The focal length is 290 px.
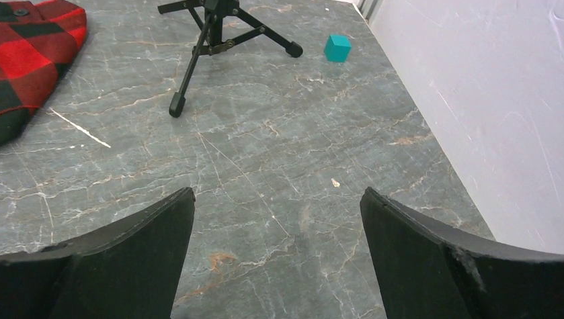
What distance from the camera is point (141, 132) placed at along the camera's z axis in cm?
25.8

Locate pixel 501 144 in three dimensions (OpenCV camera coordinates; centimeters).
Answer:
(23.1, -1.5, 30.5)

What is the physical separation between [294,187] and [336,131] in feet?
0.300

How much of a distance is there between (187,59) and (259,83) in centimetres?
8.7

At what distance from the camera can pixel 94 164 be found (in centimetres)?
23.0

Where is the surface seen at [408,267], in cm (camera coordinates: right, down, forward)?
(4.1, 3.6, 9.5)

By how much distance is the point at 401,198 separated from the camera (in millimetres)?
279

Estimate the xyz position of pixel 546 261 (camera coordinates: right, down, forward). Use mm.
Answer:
(42, 16, 46)

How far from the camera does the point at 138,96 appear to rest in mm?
282

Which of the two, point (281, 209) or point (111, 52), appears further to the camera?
point (111, 52)

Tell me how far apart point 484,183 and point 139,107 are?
367mm

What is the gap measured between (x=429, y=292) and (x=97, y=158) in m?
0.248

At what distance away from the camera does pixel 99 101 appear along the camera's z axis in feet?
0.881

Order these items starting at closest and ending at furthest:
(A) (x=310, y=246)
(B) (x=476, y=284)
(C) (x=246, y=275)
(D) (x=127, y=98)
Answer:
(B) (x=476, y=284)
(C) (x=246, y=275)
(A) (x=310, y=246)
(D) (x=127, y=98)

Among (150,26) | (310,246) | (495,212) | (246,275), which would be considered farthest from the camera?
(150,26)

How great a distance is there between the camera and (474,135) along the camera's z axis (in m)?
0.332

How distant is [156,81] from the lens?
299 mm

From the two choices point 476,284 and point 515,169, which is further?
point 515,169

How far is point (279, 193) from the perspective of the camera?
25.2cm

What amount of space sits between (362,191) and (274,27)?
27.2 centimetres

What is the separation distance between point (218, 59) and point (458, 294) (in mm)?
334

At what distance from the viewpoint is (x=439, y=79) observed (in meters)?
0.381

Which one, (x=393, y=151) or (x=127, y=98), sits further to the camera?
(x=393, y=151)
